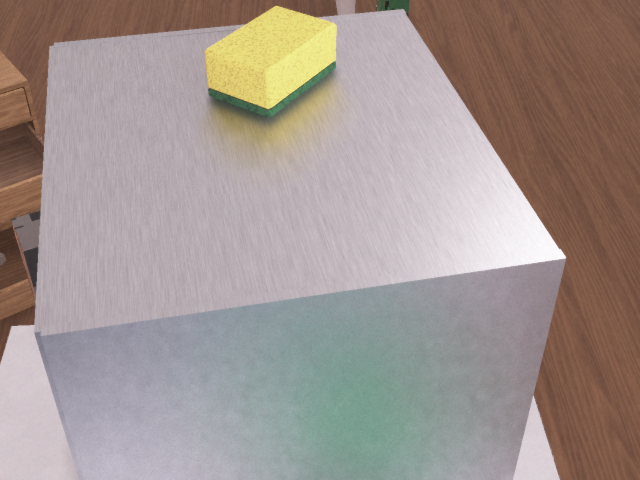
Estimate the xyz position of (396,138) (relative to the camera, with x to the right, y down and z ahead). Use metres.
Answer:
(0.051, -0.068, 0.581)

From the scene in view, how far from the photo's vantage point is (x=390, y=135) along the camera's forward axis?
1.917ft

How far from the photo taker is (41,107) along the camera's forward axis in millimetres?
3162

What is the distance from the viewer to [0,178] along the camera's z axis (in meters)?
2.27

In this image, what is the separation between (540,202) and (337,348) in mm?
2337

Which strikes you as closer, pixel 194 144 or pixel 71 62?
pixel 194 144

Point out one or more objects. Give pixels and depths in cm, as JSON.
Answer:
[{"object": "sponge", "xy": [271, 60], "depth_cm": 58.8}]

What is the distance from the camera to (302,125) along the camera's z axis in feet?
1.95

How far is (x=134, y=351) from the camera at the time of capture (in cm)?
46.3

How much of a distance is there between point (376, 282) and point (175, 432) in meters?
0.15

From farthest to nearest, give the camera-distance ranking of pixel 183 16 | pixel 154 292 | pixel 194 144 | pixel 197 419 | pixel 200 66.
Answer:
pixel 183 16
pixel 200 66
pixel 194 144
pixel 197 419
pixel 154 292

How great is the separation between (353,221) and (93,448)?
0.20 m

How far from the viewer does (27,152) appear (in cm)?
236.6

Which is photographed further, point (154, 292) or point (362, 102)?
point (362, 102)

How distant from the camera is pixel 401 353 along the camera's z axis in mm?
510

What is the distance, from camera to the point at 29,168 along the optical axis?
7.575 feet

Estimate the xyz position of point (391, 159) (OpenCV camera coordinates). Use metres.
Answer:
(0.046, -0.052, 0.563)

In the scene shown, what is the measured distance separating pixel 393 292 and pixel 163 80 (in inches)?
10.65
